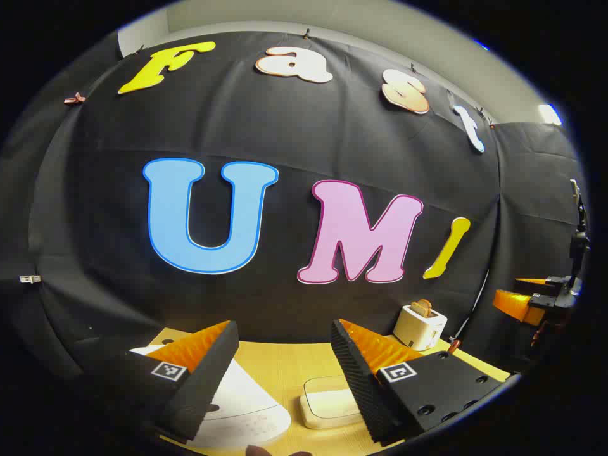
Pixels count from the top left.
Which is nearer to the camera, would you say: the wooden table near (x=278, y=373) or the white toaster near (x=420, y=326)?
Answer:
the wooden table
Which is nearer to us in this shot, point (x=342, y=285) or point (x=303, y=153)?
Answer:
point (x=303, y=153)
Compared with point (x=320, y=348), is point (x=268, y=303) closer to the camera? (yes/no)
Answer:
yes
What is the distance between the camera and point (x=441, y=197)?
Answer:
~54.3 centimeters
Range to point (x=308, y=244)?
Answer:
~50.8 centimeters
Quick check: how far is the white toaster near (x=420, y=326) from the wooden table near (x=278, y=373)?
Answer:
~49.3 centimeters
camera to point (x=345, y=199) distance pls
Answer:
~49.8 centimeters
